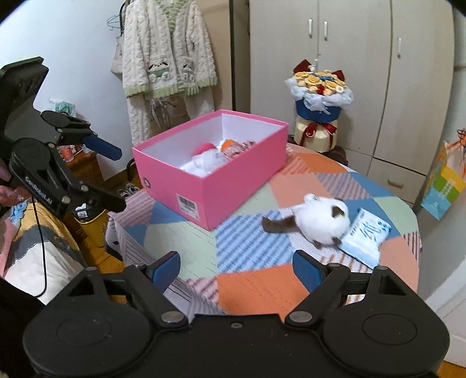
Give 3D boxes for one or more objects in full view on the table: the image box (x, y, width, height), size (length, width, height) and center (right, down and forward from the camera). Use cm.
- white plush toy: [262, 194, 88, 55]; [13.4, 6.6, 6.9]; [12.1, 4.6, 33.6] cm

